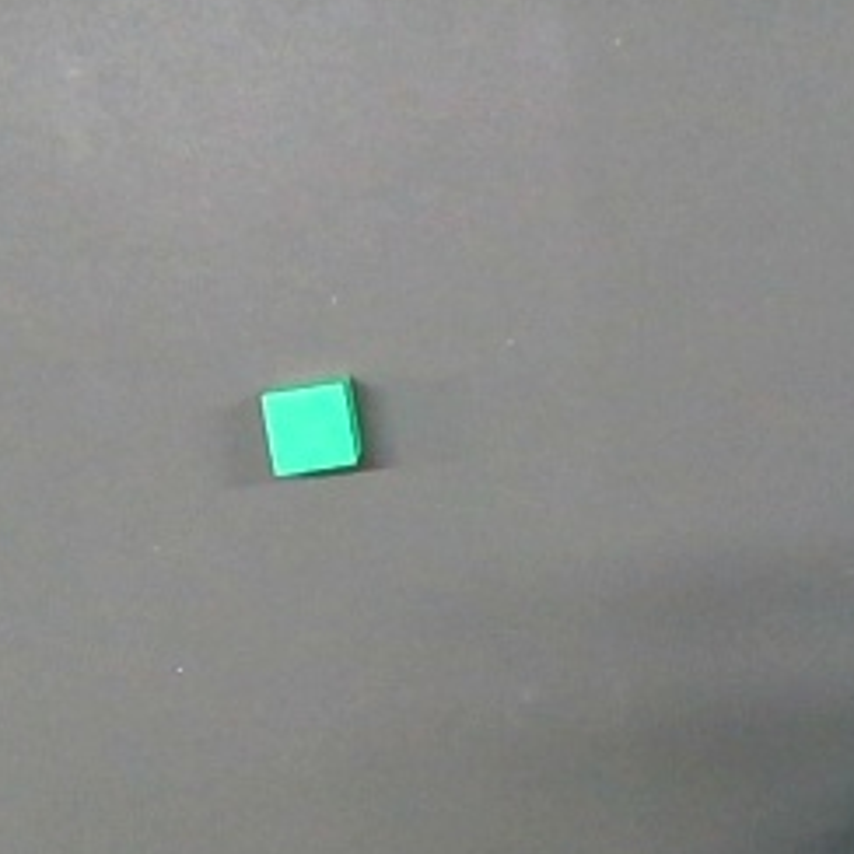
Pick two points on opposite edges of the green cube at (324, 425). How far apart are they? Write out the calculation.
True span: about 4.0 cm
Endpoints: (266, 434), (359, 421)
Span in pixels = sqrt((359 - 266)^2 + (434 - 421)^2) = 94 px
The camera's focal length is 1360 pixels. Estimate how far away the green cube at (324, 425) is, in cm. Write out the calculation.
Depth = focal length * true span / span in pixels = 1360 * 4.0 / 94 = 57.9 cm
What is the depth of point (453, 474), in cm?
60.5
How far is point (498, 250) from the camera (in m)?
0.588
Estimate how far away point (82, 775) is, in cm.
62.8
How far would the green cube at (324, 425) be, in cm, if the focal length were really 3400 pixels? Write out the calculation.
Depth = focal length * true span / span in pixels = 3400 * 4.0 / 94 = 144.7 cm
